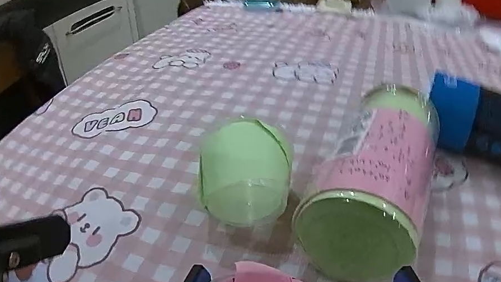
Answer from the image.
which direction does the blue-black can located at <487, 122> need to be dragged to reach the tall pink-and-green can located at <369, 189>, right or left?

left

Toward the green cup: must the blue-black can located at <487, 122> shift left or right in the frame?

left

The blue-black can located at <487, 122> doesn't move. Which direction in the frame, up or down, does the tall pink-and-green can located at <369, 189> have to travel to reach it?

up

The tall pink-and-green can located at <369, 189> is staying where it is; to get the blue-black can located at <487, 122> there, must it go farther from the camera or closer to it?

closer

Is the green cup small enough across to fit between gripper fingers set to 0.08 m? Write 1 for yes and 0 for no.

1

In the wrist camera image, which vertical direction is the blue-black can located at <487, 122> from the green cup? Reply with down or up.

up

